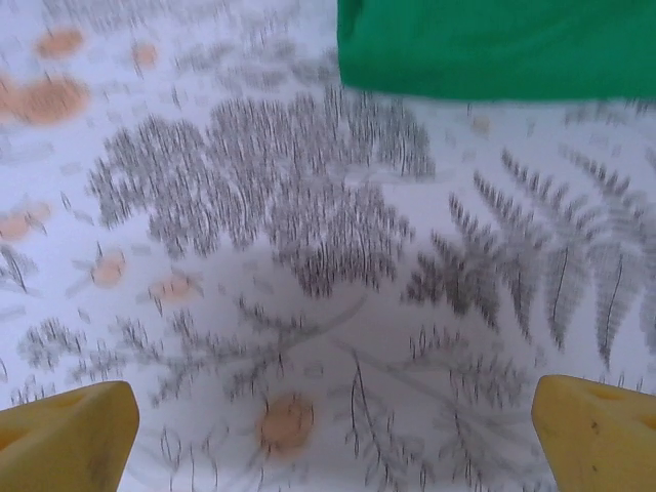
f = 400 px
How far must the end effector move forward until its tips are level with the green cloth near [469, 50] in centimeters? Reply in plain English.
Along where the gripper points, the separation between its tips and the green cloth near [469, 50] is 12.3 cm.

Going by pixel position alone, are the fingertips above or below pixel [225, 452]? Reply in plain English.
The fingertips appear above pixel [225, 452] in the photo.

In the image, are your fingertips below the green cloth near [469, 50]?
Yes.

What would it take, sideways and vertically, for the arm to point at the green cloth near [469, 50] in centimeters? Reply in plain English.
In its own frame, the gripper should go toward the green cloth near [469, 50] by 6.1 cm to the right and 7.6 cm up.

